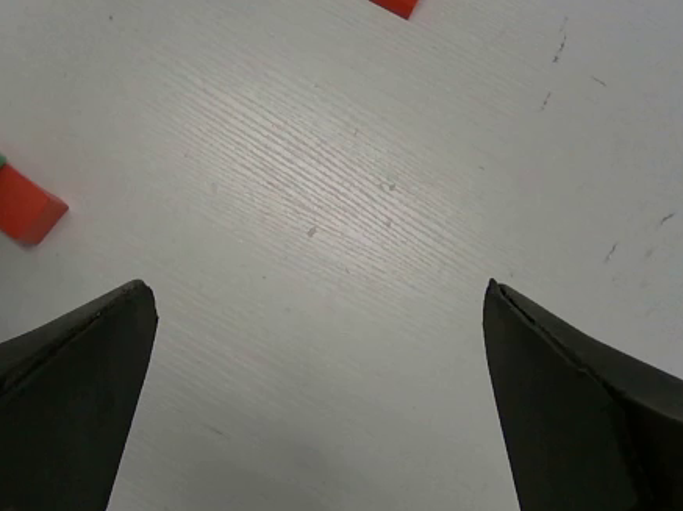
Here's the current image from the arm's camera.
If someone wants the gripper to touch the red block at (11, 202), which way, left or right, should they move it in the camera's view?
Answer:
left
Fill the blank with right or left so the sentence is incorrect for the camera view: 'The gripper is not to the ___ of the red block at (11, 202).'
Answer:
right
